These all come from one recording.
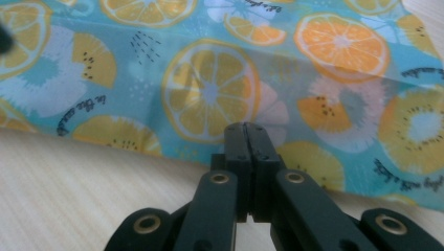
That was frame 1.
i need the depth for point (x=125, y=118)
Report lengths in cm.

The picture puts point (x=125, y=118) at a depth of 11.5 cm.

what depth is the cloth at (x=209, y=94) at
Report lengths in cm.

Relative to the camera, the cloth at (x=209, y=94) sits at a depth of 12.3 cm.

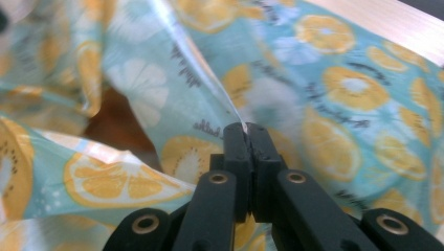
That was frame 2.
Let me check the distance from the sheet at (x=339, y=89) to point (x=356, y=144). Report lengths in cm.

The real-world distance between the sheet at (x=339, y=89) and point (x=356, y=144) is approximately 4.3 cm.

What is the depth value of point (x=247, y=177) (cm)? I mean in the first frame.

The depth of point (x=247, y=177) is 7.5 cm.

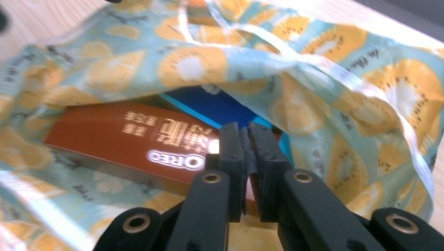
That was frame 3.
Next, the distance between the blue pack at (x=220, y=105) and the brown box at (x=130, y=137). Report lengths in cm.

The distance of the blue pack at (x=220, y=105) from the brown box at (x=130, y=137) is about 7.5 cm.

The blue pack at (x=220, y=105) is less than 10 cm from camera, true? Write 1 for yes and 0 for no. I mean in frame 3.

0

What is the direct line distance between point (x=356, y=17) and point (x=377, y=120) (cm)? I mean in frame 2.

Measured in 3D, the distance from point (x=356, y=17) to point (x=377, y=120) is 22.6 cm.

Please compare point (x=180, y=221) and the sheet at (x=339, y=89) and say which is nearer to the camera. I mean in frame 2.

From the camera's viewpoint, the closer of point (x=180, y=221) and the sheet at (x=339, y=89) is point (x=180, y=221).

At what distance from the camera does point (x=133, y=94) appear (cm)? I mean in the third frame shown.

Point (x=133, y=94) sits 17.0 cm from the camera.

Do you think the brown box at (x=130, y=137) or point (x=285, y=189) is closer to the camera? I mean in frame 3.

Looking at the brown box at (x=130, y=137) and point (x=285, y=189), what sits nearer the lens is point (x=285, y=189).

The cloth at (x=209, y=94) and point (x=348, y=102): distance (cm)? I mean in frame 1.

In the real scene, the cloth at (x=209, y=94) and point (x=348, y=102) are separated by 7.8 cm, point to point.

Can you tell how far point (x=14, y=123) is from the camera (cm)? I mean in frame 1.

The estimated depth of point (x=14, y=123) from the camera is 10.9 cm.

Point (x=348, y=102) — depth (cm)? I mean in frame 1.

From where the picture was taken, point (x=348, y=102) is about 12.8 cm away.

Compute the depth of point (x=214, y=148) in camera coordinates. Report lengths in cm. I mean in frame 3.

From where the picture was taken, point (x=214, y=148) is about 16.9 cm away.

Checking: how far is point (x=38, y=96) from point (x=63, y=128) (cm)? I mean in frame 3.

The distance from point (x=38, y=96) to point (x=63, y=128) is 4.1 cm.

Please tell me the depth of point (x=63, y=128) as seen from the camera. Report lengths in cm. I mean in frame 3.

Measured from the camera, point (x=63, y=128) is 18.4 cm away.

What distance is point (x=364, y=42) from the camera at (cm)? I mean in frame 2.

Point (x=364, y=42) is at a depth of 19.9 cm.

